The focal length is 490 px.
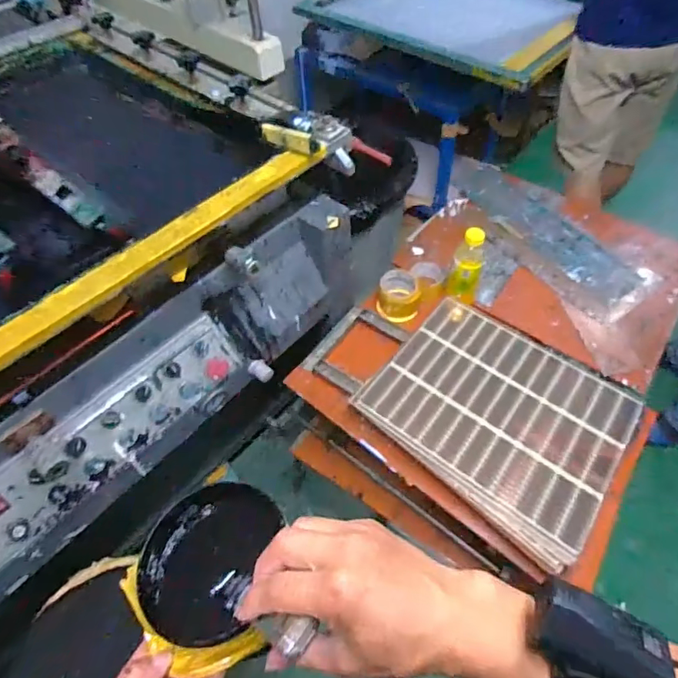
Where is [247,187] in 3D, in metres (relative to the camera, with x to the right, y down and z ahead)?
(-0.139, -0.237, 0.752)

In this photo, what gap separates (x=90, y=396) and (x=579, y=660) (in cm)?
73.2

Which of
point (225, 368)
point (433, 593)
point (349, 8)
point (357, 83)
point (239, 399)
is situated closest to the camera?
point (433, 593)

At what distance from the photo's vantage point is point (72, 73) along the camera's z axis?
124.3 centimetres

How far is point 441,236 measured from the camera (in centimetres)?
129.5

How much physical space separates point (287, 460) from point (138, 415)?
32.18 inches

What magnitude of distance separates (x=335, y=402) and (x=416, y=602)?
755 millimetres

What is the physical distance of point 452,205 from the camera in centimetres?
138.7

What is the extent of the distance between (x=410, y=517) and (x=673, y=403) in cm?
102.8

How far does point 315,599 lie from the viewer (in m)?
0.304

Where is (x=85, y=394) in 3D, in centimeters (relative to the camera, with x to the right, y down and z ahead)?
(-37.9, 7.8, 78.8)

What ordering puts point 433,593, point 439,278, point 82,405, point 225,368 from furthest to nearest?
point 439,278, point 225,368, point 82,405, point 433,593

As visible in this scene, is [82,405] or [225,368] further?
[225,368]

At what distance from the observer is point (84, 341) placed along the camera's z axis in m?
0.738

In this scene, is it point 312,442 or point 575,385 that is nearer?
point 575,385

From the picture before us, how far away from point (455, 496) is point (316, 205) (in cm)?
60.4

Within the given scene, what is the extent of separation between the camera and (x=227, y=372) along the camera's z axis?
0.934m

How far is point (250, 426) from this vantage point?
1529 mm

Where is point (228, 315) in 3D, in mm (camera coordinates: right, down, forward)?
(-198, -47, 917)

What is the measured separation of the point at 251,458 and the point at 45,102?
3.617 ft

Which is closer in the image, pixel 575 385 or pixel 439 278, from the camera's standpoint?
pixel 575 385

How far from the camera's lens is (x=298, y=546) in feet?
1.097

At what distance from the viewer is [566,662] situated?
27.3 cm
